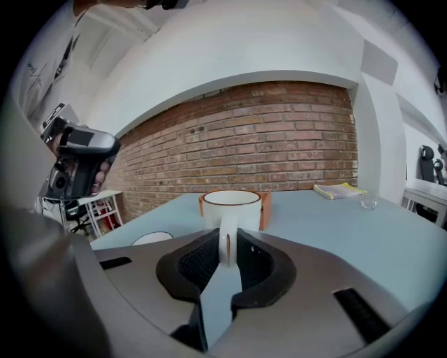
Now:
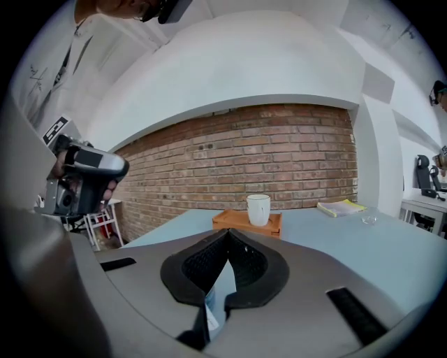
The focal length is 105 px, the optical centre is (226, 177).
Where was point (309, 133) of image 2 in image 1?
[304, 112]
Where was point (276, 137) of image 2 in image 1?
[268, 116]
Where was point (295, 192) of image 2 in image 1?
[289, 173]
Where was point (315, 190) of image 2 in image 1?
[311, 171]
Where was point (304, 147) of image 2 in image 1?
[299, 125]
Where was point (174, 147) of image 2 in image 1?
[167, 132]
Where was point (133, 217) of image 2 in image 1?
[133, 206]
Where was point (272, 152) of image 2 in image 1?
[265, 132]
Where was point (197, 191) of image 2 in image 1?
[190, 175]
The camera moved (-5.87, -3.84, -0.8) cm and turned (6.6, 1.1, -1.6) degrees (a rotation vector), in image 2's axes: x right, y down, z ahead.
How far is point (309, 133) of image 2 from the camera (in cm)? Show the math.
Match in image 1: (304, 112)
Lens distortion: too large to triangulate
Depth by eye ≈ 52.5 cm
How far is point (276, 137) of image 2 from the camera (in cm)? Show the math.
Match in image 1: (268, 116)
Lens distortion: too large to triangulate
Depth by eye ≈ 58.0 cm
